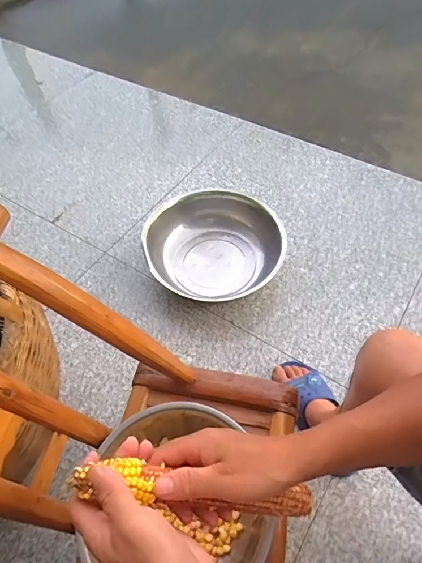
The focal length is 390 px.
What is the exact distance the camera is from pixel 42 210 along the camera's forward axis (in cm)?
129.1

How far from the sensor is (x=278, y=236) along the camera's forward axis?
108.8 centimetres

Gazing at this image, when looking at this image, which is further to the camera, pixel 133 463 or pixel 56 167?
pixel 56 167

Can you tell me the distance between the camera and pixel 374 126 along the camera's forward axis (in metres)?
1.703

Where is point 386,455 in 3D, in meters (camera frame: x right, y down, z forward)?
(0.160, 0.158, 0.359)

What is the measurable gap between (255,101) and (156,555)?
6.038ft

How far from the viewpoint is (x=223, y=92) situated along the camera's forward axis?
1912mm

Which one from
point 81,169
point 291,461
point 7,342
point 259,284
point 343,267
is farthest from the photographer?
point 81,169

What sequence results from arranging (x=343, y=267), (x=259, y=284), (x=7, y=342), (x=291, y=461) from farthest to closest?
(x=343, y=267), (x=259, y=284), (x=7, y=342), (x=291, y=461)

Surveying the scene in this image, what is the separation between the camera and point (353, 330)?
3.294 feet

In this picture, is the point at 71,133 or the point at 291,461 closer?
the point at 291,461

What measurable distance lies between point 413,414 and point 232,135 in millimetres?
1327

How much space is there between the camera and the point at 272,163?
1.388m

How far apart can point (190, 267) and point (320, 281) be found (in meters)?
0.365

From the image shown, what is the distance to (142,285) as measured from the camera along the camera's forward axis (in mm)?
1107

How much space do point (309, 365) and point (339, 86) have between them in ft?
3.983

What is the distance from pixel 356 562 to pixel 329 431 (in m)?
0.550

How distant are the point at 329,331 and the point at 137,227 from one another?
0.650m

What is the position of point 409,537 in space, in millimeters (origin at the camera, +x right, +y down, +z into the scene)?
(369, 474, 732)

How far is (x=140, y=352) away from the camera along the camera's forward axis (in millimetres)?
520

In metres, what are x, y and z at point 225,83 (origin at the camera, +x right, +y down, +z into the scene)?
(0.068, -0.931, 1.857)

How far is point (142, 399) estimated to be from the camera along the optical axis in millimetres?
616

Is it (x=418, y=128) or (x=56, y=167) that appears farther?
(x=418, y=128)
